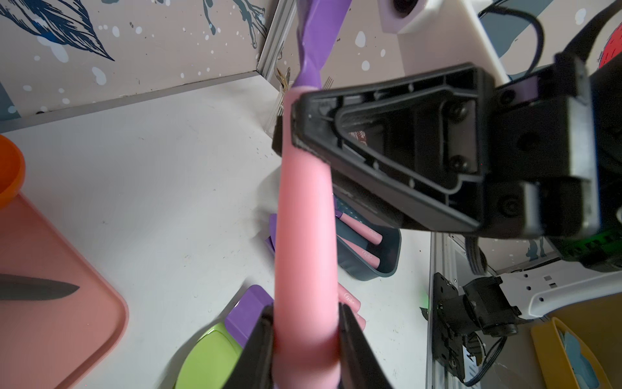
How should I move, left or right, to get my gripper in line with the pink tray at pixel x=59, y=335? To reach the pink tray at pixel x=59, y=335, the hand has to go left.
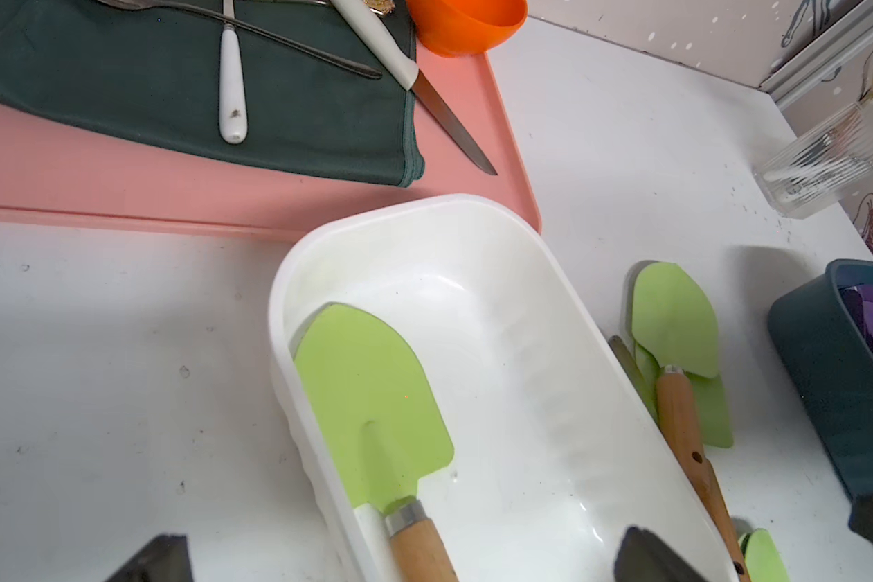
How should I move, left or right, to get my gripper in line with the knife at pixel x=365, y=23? To reach the knife at pixel x=365, y=23, the hand has to go left.
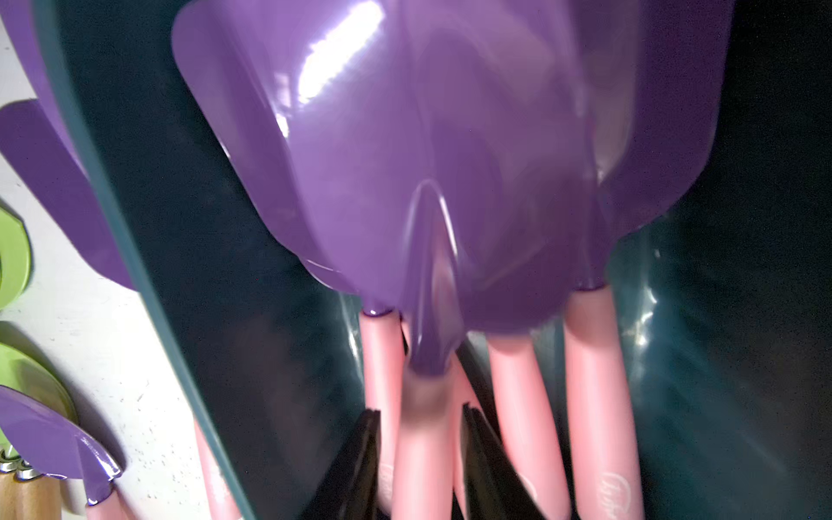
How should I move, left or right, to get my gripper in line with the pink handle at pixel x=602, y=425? To reach the pink handle at pixel x=602, y=425, the hand has to go right.
